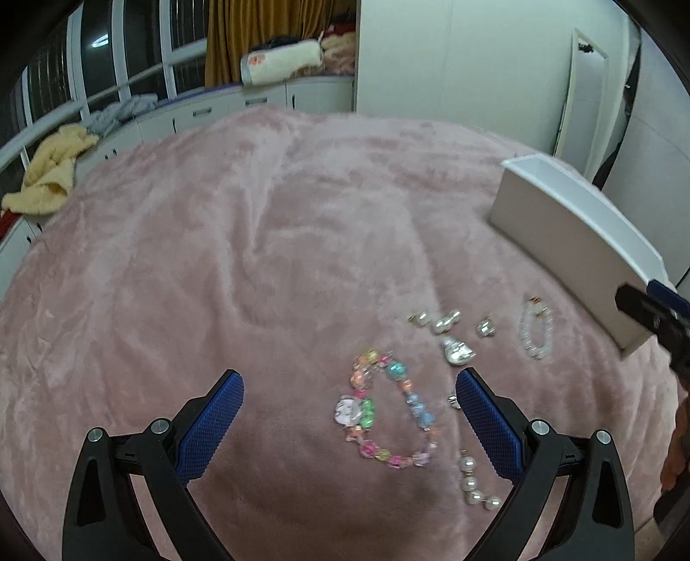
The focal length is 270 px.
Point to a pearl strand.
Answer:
(475,488)

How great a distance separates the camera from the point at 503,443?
63 millimetres

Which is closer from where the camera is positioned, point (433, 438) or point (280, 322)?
point (433, 438)

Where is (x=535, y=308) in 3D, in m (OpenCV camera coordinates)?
(0.202, 0.012, 0.233)

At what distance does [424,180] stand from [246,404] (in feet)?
1.239

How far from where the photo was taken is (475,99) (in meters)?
0.912

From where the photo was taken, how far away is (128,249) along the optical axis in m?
0.204

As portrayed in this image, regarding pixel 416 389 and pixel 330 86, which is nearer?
pixel 416 389

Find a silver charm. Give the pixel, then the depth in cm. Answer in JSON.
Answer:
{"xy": [457, 351], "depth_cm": 20.1}

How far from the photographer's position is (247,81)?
99.1cm

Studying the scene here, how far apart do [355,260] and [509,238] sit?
228 mm

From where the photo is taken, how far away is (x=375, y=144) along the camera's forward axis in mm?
425

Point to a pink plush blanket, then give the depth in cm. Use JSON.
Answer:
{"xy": [216, 259], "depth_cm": 21.6}

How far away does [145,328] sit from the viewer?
15.9cm

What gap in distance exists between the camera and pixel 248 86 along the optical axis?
40.49 inches

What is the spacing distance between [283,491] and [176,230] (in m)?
0.240

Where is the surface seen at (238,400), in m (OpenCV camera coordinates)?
(-0.047, 0.044, 0.101)

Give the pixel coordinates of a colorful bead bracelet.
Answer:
(388, 414)

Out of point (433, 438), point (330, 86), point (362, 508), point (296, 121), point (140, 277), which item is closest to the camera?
point (362, 508)

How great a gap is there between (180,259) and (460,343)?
0.254 meters

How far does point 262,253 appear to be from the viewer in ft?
0.772
